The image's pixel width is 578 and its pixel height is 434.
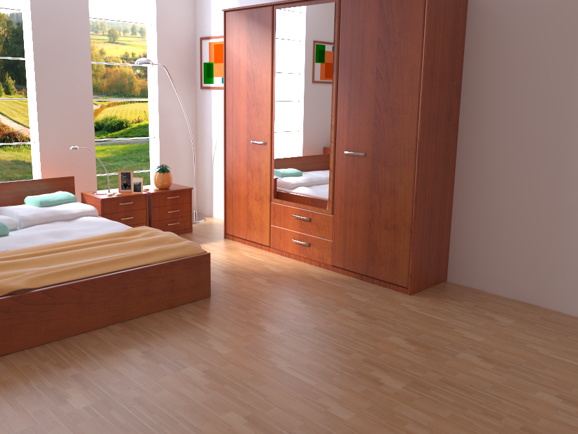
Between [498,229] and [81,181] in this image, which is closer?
[498,229]

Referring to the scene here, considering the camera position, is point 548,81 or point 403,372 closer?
point 403,372

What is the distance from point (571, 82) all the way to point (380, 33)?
1200 mm

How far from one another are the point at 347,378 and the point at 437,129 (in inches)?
71.4

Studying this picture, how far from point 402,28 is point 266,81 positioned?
132 centimetres

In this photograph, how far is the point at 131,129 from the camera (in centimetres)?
746

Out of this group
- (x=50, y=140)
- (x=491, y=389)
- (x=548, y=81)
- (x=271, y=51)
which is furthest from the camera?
(x=50, y=140)

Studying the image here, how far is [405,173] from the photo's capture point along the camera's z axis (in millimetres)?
3726

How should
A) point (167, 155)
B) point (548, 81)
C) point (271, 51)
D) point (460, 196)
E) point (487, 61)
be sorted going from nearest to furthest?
1. point (548, 81)
2. point (487, 61)
3. point (460, 196)
4. point (271, 51)
5. point (167, 155)

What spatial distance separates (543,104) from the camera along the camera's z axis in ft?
11.4

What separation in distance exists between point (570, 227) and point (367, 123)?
1.43 meters

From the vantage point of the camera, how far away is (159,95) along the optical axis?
5718 mm

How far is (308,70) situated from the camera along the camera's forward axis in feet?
13.8

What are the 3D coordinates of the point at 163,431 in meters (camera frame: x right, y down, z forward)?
(-0.49, 0.84, 2.27)

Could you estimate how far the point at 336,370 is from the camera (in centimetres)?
278

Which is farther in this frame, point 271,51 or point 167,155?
point 167,155

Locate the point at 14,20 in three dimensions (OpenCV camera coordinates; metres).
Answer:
(-3.14, -2.25, 6.54)

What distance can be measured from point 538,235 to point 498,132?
702mm

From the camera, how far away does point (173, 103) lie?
5848 millimetres

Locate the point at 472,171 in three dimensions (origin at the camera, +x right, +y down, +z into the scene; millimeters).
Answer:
(1247, -313, 3887)

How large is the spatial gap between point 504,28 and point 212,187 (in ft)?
11.1

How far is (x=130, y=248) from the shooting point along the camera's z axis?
3624mm

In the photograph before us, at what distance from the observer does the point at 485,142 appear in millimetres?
3791
